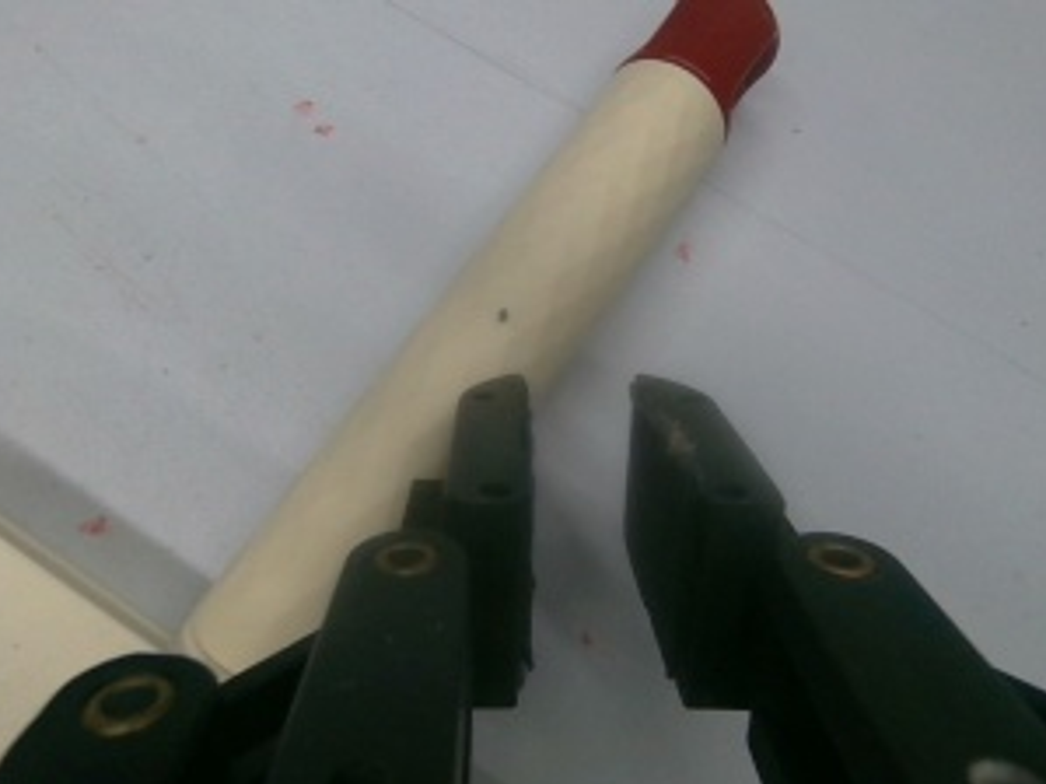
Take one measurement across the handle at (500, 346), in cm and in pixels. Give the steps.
Actual size ≈ 2.1 cm
Edge pixels: (443, 301), (547, 383)
Size in pixels = √((547 − 443)² + (383 − 301)²) = 132 px
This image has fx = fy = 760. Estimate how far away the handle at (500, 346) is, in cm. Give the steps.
Depth = focal length × actual size ÷ size in pixels = 760 × 2.1 ÷ 132 = 12.1 cm
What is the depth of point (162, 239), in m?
0.130
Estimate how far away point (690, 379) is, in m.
0.135
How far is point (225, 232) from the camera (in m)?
0.132
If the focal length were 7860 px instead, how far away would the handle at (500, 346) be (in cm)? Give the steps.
Depth = focal length × actual size ÷ size in pixels = 7860 × 2.1 ÷ 132 = 125.0 cm
